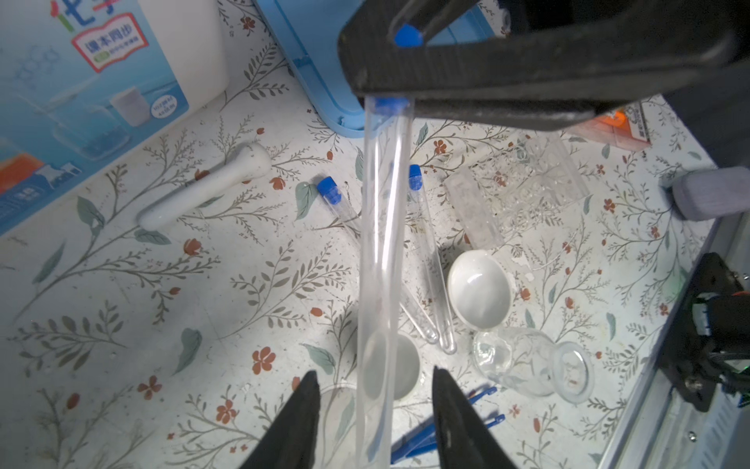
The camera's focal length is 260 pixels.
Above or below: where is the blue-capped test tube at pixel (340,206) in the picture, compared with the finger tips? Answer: above
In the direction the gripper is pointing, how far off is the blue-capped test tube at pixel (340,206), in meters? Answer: around 0.157m
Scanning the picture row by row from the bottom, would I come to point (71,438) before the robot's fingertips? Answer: yes
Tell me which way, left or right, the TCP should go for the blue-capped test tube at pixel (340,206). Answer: left
